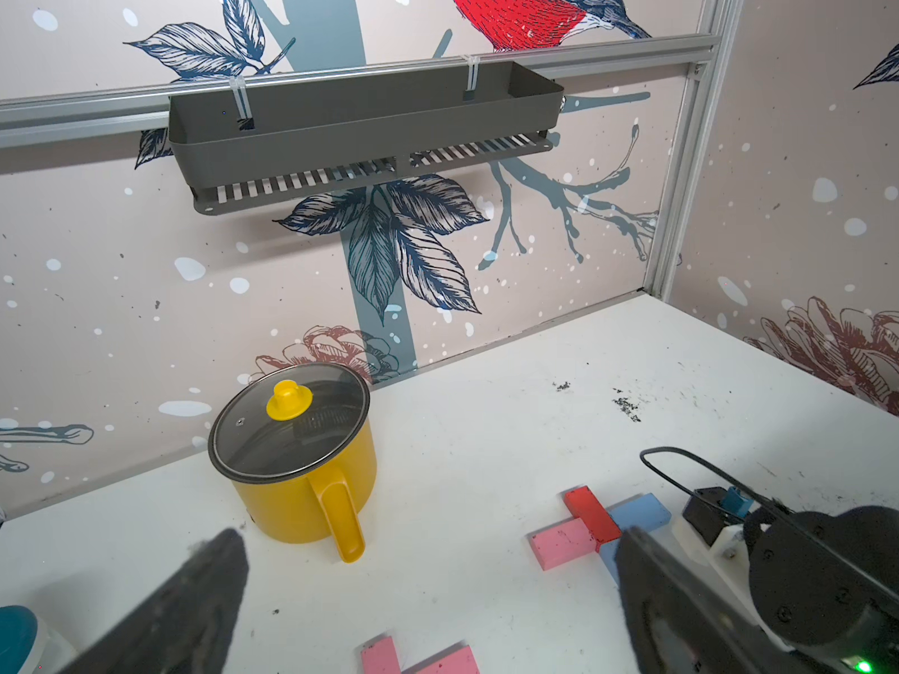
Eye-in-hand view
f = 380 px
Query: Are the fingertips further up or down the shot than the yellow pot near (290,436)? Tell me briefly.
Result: In the shot, the fingertips appear further down.
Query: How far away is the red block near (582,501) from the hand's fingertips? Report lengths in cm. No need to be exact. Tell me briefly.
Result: Around 39 centimetres to the red block near (582,501).
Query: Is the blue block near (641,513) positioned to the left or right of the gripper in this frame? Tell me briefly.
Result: Right, I think.
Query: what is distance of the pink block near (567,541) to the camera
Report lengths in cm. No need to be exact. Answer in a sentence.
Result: It's roughly 39 centimetres from the lens.
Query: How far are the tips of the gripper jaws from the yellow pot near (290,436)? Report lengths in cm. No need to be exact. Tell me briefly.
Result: About 33 centimetres from the yellow pot.
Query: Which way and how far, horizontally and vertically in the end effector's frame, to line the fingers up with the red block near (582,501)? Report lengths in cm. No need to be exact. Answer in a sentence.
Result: It's 17 centimetres right and 26 centimetres down.
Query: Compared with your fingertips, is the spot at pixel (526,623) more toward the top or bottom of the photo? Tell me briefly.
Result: The spot at pixel (526,623) is nearer the bottom of the photo than the fingertips.
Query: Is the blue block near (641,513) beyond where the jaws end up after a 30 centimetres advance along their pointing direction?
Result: No
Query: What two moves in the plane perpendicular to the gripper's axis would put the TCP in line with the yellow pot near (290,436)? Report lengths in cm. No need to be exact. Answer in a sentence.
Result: Move 14 centimetres left and 18 centimetres down.
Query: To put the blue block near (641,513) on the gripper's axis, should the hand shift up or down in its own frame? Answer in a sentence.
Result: Go down.
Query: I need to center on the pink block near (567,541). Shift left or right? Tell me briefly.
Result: Right.
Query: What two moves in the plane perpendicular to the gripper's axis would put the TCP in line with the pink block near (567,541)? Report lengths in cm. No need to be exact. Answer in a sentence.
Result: Shift 14 centimetres right and 27 centimetres down.
